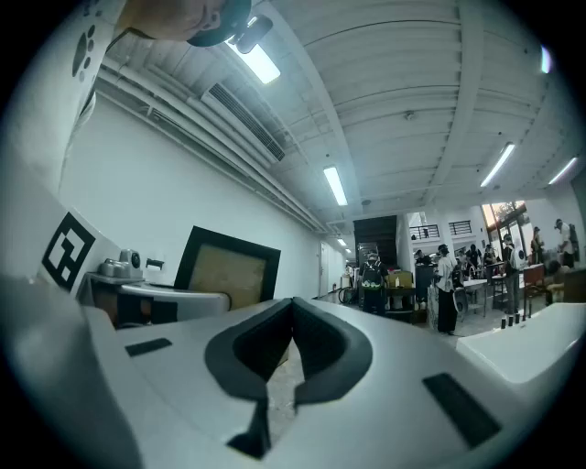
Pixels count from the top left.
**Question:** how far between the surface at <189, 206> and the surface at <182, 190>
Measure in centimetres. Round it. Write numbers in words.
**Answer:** twenty-one centimetres

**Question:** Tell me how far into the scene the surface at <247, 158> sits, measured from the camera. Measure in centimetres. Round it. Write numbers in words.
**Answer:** one hundred sixty-five centimetres

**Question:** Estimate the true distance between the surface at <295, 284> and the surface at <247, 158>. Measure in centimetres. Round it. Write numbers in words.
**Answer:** two hundred seventy-six centimetres

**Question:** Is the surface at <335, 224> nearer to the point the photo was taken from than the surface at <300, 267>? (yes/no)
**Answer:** no

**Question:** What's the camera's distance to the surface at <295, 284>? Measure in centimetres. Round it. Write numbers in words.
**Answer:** three hundred seventeen centimetres

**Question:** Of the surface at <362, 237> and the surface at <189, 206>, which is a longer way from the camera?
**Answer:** the surface at <362, 237>

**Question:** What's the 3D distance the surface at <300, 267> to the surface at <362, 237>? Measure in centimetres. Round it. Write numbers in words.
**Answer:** two hundred twenty-five centimetres

